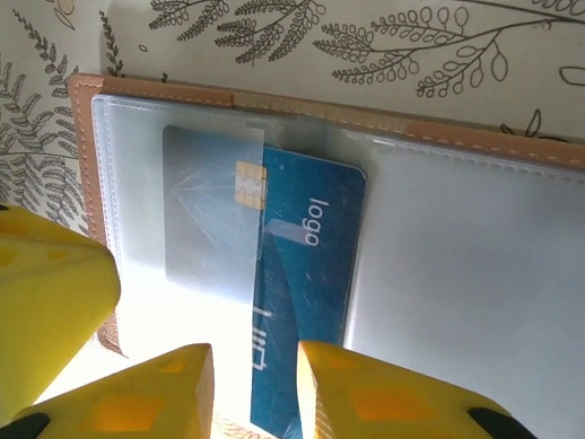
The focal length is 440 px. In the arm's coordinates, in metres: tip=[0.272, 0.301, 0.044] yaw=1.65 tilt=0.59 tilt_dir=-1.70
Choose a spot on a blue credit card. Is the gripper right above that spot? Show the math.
Blue credit card: pixel (313, 201)
Where the gripper would land: (303, 314)
Offset right in the image: about 0.002 m
Offset up in the image: about 0.031 m
Image right, in the arm's axes = (cos(yaw), sin(yaw)) = (cos(1.65), sin(1.65)) = (-0.079, 0.997)
Image up, in the arm's axes = (-sin(yaw), cos(yaw)) = (-0.997, -0.079)
Move = offset right * image right + offset up * image up = 0.002 * (-0.079, 0.997) + 0.031 * (-0.997, -0.079) = (-0.031, 0.000) m
New position = tip + move = (0.272, 0.301) + (-0.031, 0.000) = (0.241, 0.301) m
Distance to move = sqrt((-0.031)^2 + 0.000^2) = 0.031 m
Lined up (within 0.02 m)? 0.031 >= 0.02, so no
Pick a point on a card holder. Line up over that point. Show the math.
Card holder: pixel (479, 292)
Where the gripper would land: (303, 314)
Offset right in the image: about 0.038 m
Offset up in the image: about 0.018 m
Image right, in the arm's axes = (cos(yaw), sin(yaw)) = (cos(1.65), sin(1.65)) = (-0.079, 0.997)
Image up, in the arm's axes = (-sin(yaw), cos(yaw)) = (-0.997, -0.079)
Move = offset right * image right + offset up * image up = 0.038 * (-0.079, 0.997) + 0.018 * (-0.997, -0.079) = (-0.021, 0.036) m
New position = tip + move = (0.272, 0.301) + (-0.021, 0.036) = (0.251, 0.337) m
Distance to move = sqrt((-0.021)^2 + 0.036^2) = 0.042 m
Already lined up (within 0.02 m)? 0.042 >= 0.02, so no
